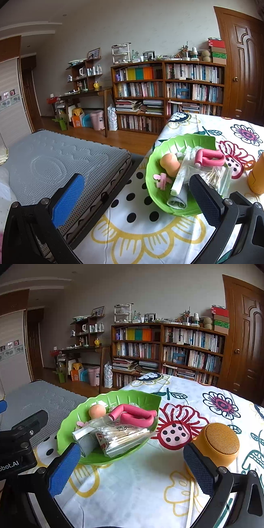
Could you figure out which of the green leaf-shaped bowl at (157, 154) and the grey mattress at (54, 162) is farther away?
I'd go with the grey mattress.

camera to the pink foam roller at (210, 157) distance pls
Report lengths in cm. No need to be exact.
Estimated at 22 centimetres.

Tell me the distance between the camera and the peach sponge at (169, 163). Report lengths in cm. No need to be exact.
24 centimetres, roughly.

The rolled grey cloth at (176, 201) or the small pink clip at (162, 180): which one is farther away from the camera?
The small pink clip, I'd say.

Looking at this photo, what's the depth of the spot at (104, 83) in cm? No need to be exact.
Approximately 210 centimetres.

Tell me how far into the scene the spot at (184, 161) sits, measured from the camera. Report lengths in cm. No need to be exact.
23 centimetres.

Distance from camera: which is greater, the spot at (59, 131) or the spot at (121, 201)?
The spot at (59, 131) is further away.

